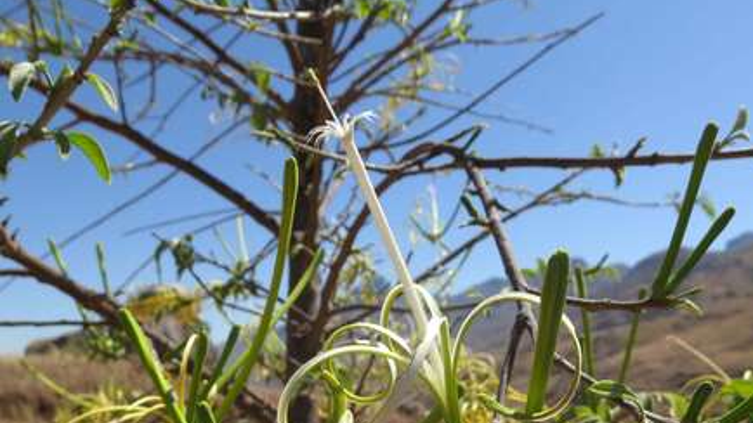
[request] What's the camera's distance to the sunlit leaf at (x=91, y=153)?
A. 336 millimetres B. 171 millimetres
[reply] A
